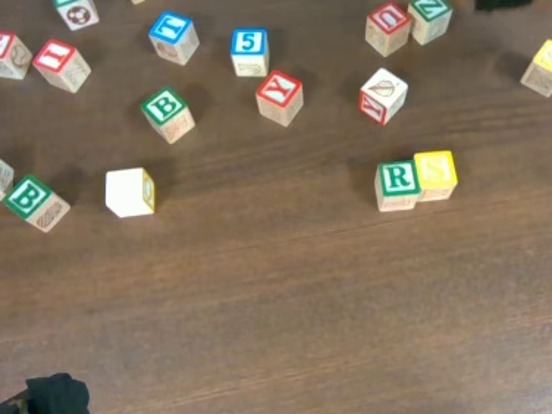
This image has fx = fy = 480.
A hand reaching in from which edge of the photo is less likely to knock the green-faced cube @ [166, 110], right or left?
Right
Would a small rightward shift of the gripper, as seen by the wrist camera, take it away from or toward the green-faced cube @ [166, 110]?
Away from
